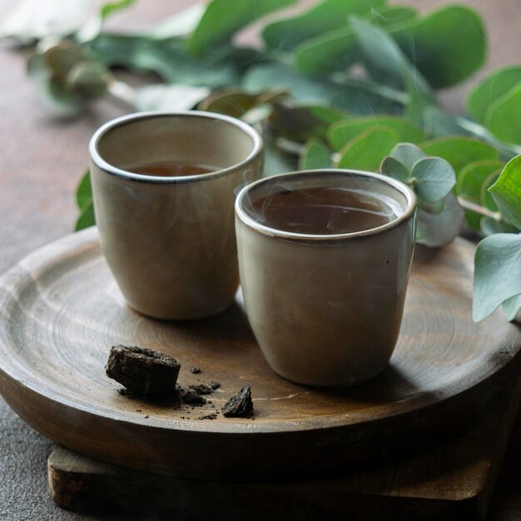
The cup rim at [328, 236] or the dark chunk of chaga at [142, 369] bigger?
=> Between the dark chunk of chaga at [142, 369] and the cup rim at [328, 236], the bigger item is the cup rim.
Distance between the scattered crumb at [239, 404] and the cup rim at [328, 236] please
In centimetres, please.
=> distance from the scattered crumb at [239, 404] to the cup rim at [328, 236] is roughly 7.9 centimeters
what depth is the scattered crumb at [239, 404] at
In centimetres, please.
=> The camera sees the scattered crumb at [239, 404] at a depth of 52.5 centimeters.
Can u tell how long the scattered crumb at [239, 404] is
In centimetres, please.
=> In the real world, the longest dimension of the scattered crumb at [239, 404] is about 1.5 centimeters.
Confirm or deny: the ceramic cup at [325, 281] is wider than 4 centimeters. Reply YES or NO.
=> YES
